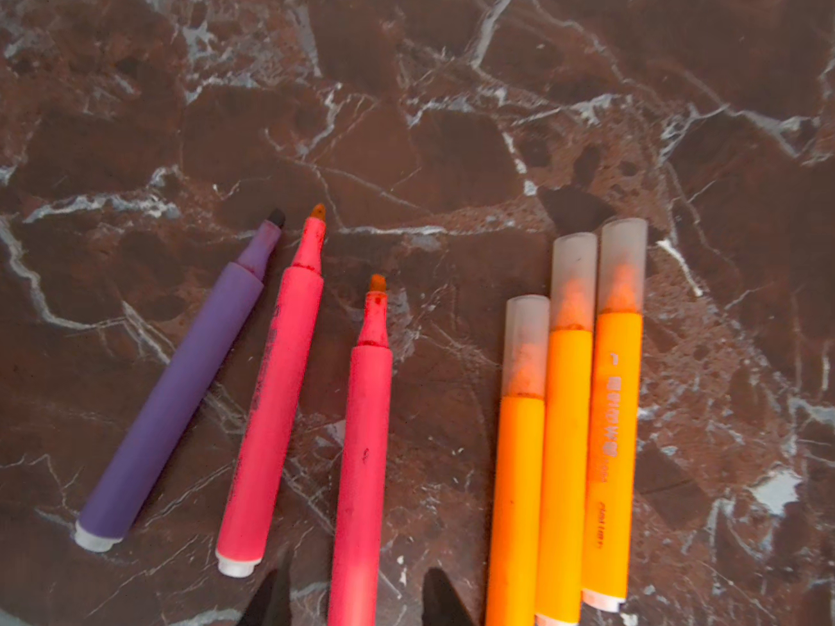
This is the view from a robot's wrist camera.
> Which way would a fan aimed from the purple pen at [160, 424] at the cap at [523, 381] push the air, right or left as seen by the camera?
Right
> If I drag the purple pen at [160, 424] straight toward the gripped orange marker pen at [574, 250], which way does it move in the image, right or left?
Right
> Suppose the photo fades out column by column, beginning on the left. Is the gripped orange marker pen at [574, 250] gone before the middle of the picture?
No
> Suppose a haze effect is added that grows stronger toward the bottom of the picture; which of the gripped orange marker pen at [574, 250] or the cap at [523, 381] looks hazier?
The cap
